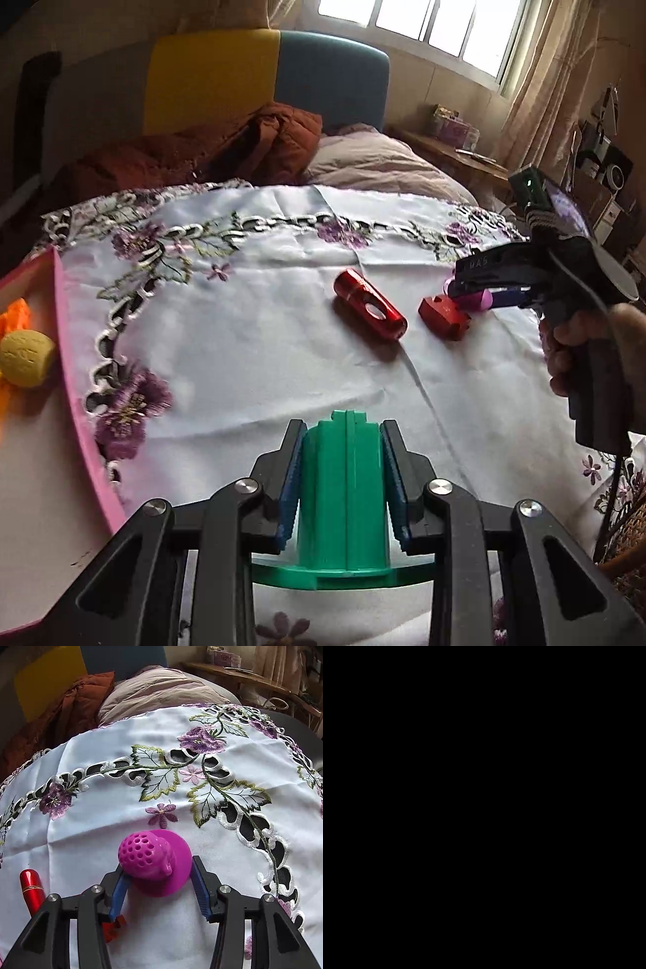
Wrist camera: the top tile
Which one is farther, camera-wise: the red block seen at [444, 316] or the flat base flange seen at [344, 492]? Tell me briefly.
Looks like the red block.
What's the length of the vector from the white embroidered cloth seen at [259, 348] to the rust-coloured jacket seen at [200, 149]? Answer in a sentence.
I'd say 0.573 m.
the depth at the rust-coloured jacket seen at [200, 149]? Tell me briefly.
Roughly 0.551 m from the viewpoint.
Report the point-to-point distance between the pillow seen at [374, 159] and the point at [530, 229]. Answer in a sentence.
That's roughly 0.509 m.
farther from camera: the point at [582, 191] than the point at [204, 155]?
Yes.
